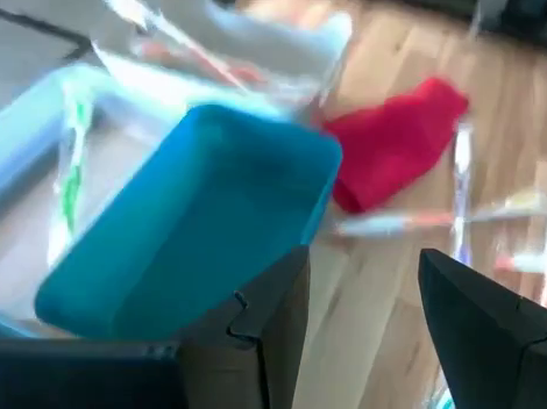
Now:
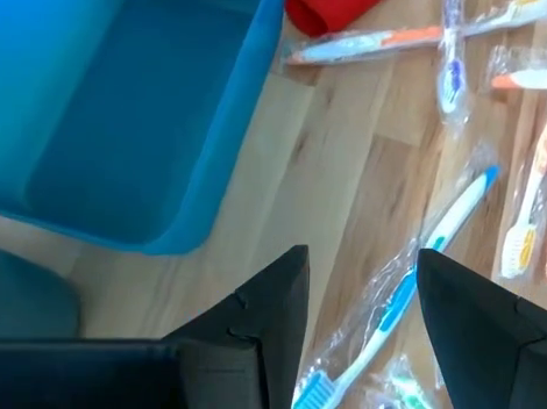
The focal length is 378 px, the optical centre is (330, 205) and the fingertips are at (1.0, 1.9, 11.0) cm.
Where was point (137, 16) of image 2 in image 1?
[222, 185]
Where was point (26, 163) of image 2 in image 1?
[121, 293]
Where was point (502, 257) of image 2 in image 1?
out of view
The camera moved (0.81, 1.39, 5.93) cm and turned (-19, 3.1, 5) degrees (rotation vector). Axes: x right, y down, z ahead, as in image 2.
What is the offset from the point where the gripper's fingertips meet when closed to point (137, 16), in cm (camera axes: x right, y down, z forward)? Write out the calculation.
In image 1: (222, 185)
Lens distortion: small
Corrected for the turn = (222, 185) rotated by (19, -3.1, -5) degrees = (183, 62)
Disparity in x = 183 - 137 = 46 px
Pixels from centre = 183 - 330 = -147 px
Depth = (focal length * move right - pixels from centre * move ahead) / disparity = (378 * 0.81 - (-147) * 5.93) / 46 = (306.18 - (-871.71)) / 46 = 1177.89 / 46 = 25.6 cm
Right of the camera: about -13.2 cm
Down from the camera: about -12.9 cm
Offset = (right, down, depth) - fingertips = (-13.2, -12.9, 25.6) - (1.0, 1.9, 11.0) = (-14.2, -14.8, 14.6) cm
Is that point where the fingertips would close? no
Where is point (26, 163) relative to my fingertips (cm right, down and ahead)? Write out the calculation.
In image 1: (121, 293)
Lens distortion: small
Corrected for the turn = (121, 293) rotated by (19, -3.1, -5) degrees = (103, 186)
Disparity in x = 103 - 26 = 77 px
Pixels from centre = 103 - 330 = -227 px
Depth = (focal length * move right - pixels from centre * move ahead) / disparity = (378 * 0.81 - (-227) * 5.93) / 77 = (306.18 - (-1346.11)) / 77 = 1652.29 / 77 = 21.5 cm
Right of the camera: about -17.5 cm
Down from the camera: about -2.4 cm
Offset = (right, down, depth) - fingertips = (-17.5, -2.4, 21.5) - (1.0, 1.9, 11.0) = (-18.5, -4.3, 10.5) cm
Is that point where the fingertips would close? no
